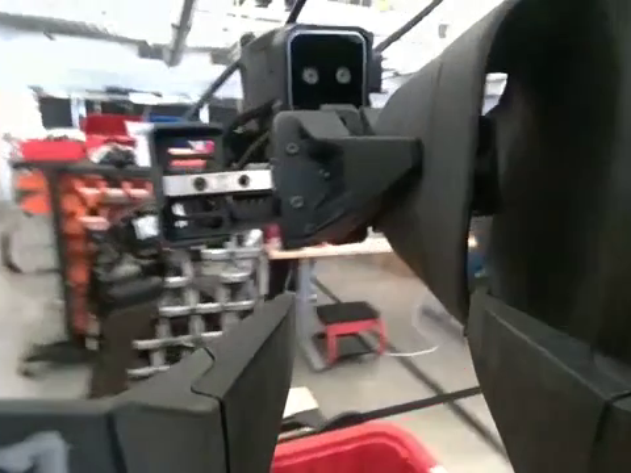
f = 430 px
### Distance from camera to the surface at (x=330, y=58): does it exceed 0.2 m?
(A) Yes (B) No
(A)

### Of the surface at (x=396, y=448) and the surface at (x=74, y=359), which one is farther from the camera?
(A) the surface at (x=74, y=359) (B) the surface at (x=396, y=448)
(A)

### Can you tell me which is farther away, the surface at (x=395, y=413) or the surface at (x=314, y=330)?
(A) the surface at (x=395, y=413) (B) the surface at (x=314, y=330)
(B)

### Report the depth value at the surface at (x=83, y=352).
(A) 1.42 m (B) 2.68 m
(B)

